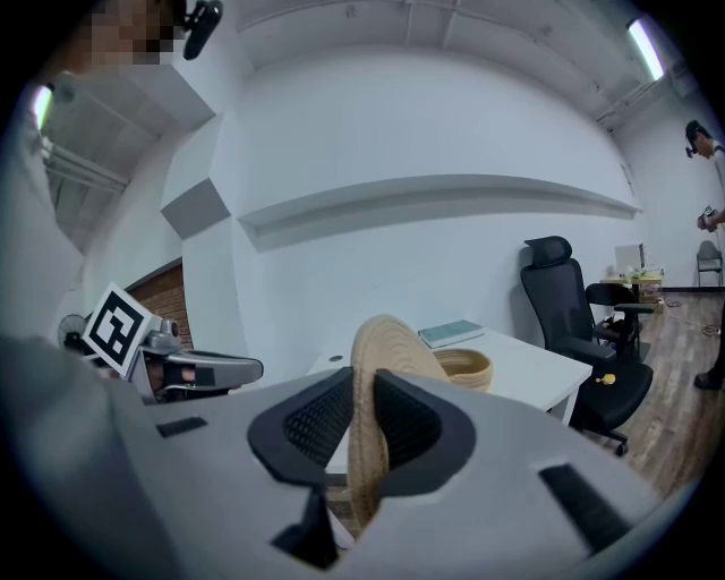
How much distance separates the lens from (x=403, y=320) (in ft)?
2.681

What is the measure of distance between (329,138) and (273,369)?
118.9 cm

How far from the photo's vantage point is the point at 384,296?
82.2 cm

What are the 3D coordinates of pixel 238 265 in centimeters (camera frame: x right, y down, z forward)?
(-57.9, -9.1, 67.8)

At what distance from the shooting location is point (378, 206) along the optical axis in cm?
82.9

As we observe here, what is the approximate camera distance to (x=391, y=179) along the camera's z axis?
26.43 inches

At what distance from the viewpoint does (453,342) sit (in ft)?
2.102

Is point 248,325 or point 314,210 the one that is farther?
point 314,210

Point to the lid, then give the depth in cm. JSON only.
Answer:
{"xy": [380, 351], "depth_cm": 12.7}

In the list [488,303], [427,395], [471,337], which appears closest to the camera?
[427,395]

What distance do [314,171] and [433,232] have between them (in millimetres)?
644

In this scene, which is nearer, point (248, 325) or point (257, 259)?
point (248, 325)

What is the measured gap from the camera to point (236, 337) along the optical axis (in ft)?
2.101

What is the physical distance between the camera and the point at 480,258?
811 mm

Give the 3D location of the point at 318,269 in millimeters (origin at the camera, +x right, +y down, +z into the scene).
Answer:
(-228, -82, 832)

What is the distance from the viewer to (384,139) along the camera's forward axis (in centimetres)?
66.4

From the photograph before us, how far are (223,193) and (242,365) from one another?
0.865 metres

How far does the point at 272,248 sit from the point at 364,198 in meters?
0.549
